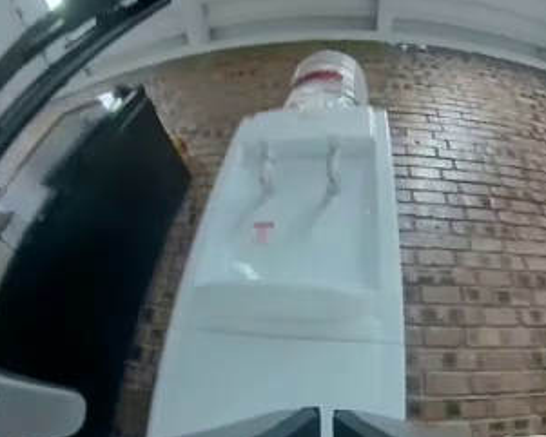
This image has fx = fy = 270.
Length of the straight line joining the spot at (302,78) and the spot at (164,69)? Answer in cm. Around 168.7 centimeters.
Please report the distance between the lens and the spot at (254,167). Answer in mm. The depth is 511 millimeters.
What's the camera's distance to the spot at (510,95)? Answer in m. Close to 1.172 meters.
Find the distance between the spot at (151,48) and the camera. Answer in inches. 94.6 inches or so.
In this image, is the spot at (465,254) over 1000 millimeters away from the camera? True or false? false
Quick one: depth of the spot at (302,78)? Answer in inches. It's about 29.5 inches away.
